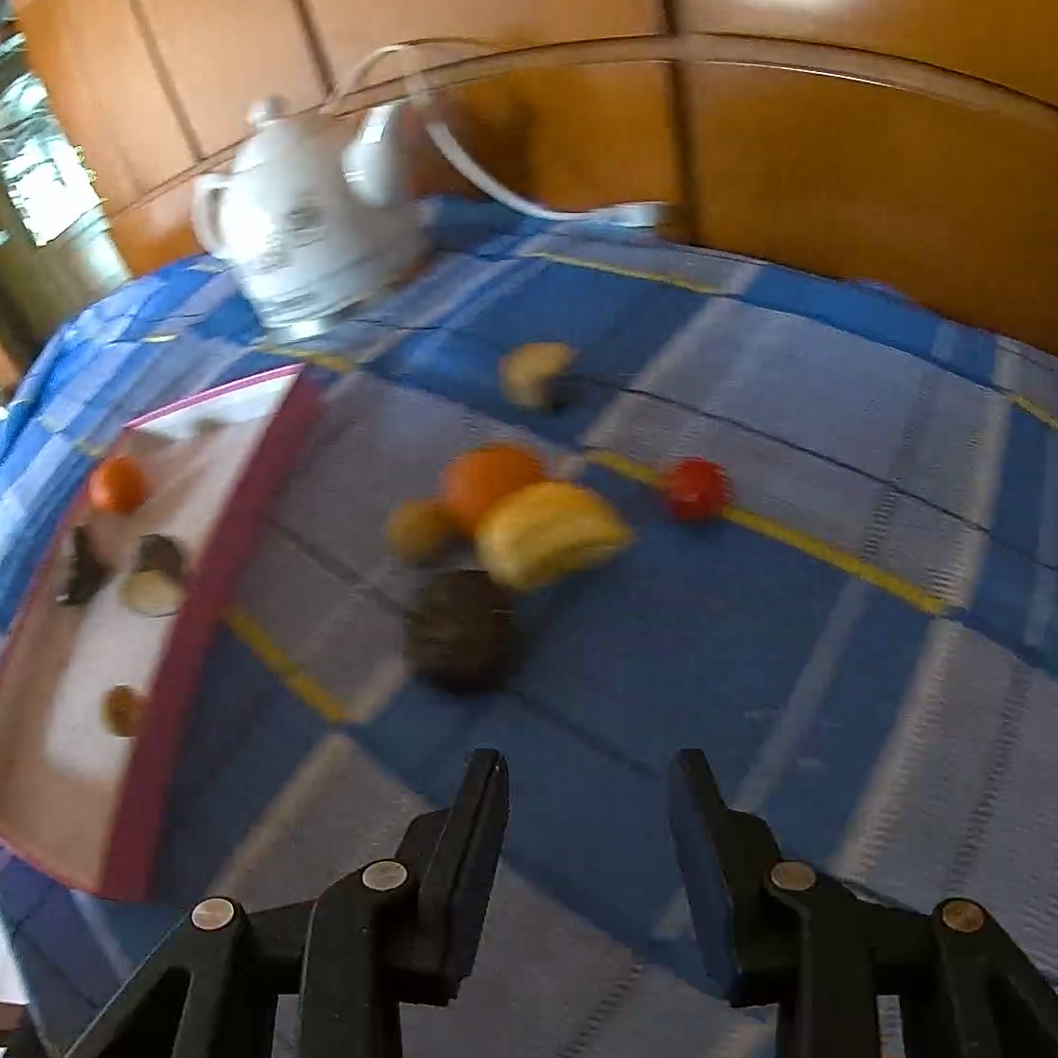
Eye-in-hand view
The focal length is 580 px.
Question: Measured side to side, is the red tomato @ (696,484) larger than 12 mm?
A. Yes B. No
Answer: A

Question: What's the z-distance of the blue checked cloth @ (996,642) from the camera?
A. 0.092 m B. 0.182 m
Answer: B

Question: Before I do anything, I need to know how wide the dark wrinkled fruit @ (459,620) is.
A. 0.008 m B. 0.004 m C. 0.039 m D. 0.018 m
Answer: C

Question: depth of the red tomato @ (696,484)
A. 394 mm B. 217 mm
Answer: B

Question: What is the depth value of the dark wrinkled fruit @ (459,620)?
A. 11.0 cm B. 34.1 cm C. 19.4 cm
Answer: C

